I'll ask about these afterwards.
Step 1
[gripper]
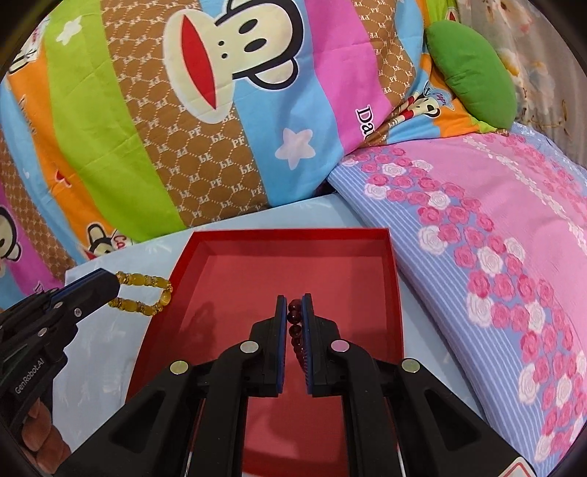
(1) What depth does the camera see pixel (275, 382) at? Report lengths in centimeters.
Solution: 6.5 cm.
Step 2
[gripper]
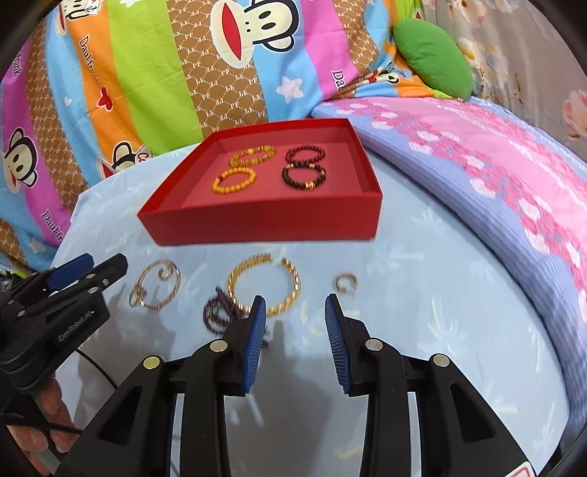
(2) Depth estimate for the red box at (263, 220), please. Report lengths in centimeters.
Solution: 19.4 cm.
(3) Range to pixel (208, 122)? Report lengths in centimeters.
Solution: 39.3 cm.
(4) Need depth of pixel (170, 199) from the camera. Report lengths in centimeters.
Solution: 25.6 cm.
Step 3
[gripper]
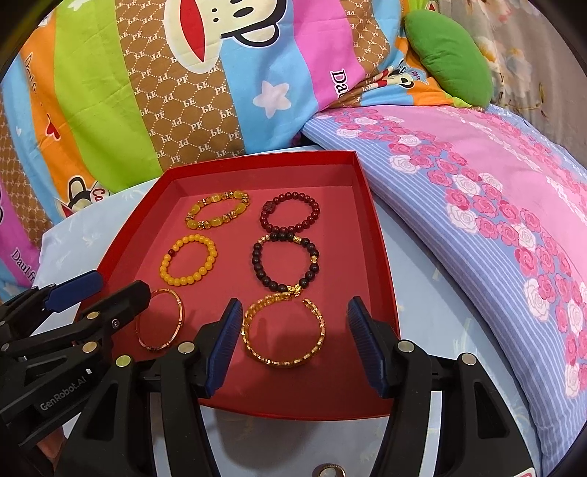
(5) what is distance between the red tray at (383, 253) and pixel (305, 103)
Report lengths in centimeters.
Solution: 29.9 cm.
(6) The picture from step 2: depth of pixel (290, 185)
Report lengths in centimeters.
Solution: 28.0 cm.
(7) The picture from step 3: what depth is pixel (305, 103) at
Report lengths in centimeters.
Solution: 31.4 cm.
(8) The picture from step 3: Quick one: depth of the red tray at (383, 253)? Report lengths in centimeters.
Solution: 13.2 cm.
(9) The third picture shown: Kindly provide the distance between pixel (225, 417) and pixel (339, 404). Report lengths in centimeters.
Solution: 7.7 cm.
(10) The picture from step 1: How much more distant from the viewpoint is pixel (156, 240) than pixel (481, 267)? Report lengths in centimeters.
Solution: 14.7 cm.
